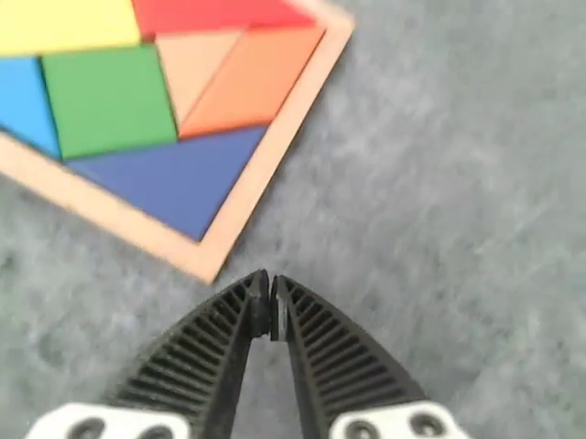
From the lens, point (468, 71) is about 187 millimeters away.
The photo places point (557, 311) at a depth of 174 millimeters.
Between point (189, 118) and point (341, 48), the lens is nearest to point (189, 118).
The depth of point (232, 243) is 135 millimeters.
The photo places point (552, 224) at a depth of 183 millimeters.
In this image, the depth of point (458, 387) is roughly 155 millimeters.
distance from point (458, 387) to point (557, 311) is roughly 58 millimeters
